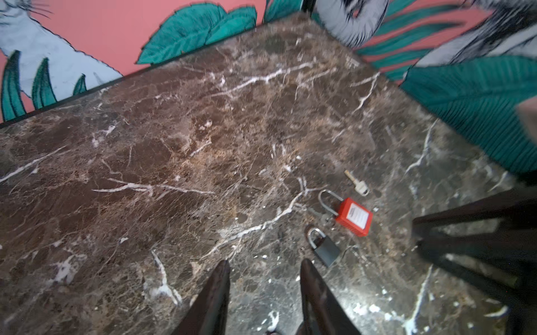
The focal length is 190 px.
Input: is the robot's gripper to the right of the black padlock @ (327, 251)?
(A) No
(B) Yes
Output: A
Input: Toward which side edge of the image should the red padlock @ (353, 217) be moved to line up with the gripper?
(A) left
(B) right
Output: A
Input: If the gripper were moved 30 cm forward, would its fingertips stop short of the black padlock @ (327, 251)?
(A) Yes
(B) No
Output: B
